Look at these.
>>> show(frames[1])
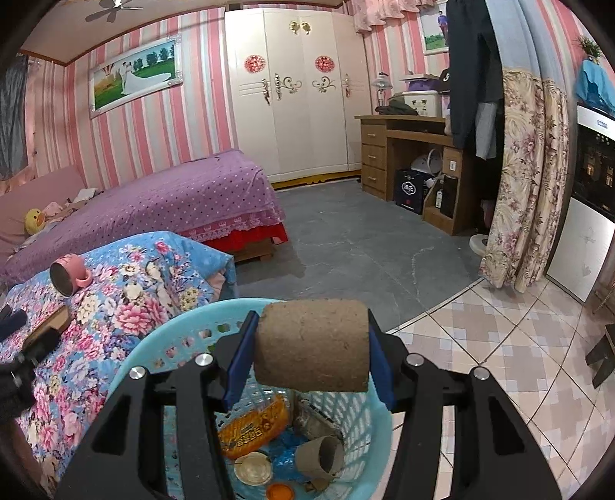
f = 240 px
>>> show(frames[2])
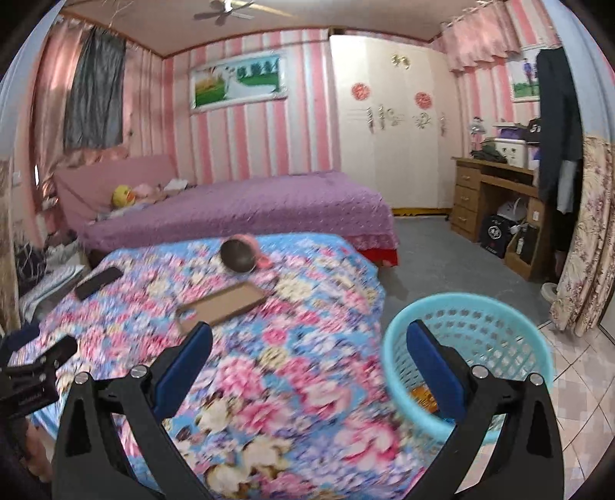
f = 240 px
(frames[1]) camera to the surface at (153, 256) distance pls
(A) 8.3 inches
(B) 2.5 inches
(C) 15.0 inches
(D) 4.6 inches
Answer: (C) 15.0 inches
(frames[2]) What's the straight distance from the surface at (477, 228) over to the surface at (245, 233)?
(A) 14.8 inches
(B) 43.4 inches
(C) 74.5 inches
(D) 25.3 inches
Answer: (C) 74.5 inches
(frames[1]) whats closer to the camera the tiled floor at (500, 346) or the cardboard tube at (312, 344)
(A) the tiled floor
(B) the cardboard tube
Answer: (B) the cardboard tube
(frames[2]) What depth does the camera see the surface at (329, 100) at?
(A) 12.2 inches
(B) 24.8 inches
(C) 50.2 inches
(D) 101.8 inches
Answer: (D) 101.8 inches
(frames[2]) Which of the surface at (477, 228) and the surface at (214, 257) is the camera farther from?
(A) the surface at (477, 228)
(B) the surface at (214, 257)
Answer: (A) the surface at (477, 228)
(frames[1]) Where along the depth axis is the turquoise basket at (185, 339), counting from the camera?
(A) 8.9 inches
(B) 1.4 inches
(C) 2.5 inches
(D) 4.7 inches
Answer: (A) 8.9 inches
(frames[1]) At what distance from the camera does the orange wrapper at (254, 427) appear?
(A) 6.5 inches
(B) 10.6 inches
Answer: (B) 10.6 inches
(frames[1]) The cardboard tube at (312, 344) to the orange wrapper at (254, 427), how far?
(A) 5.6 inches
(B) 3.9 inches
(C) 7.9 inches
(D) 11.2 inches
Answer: (D) 11.2 inches
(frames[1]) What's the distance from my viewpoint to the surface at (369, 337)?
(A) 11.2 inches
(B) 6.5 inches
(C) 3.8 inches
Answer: (C) 3.8 inches
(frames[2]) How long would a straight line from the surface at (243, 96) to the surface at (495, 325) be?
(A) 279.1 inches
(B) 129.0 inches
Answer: (B) 129.0 inches
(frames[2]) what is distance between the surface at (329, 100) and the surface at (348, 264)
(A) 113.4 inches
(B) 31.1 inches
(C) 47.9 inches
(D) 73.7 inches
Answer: (A) 113.4 inches
